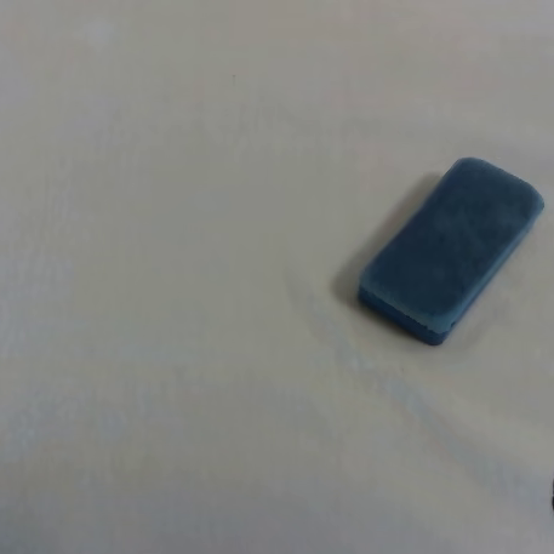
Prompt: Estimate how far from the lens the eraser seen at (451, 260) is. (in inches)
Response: It's about 15.4 in away.

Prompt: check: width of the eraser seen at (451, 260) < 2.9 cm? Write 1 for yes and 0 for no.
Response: 0

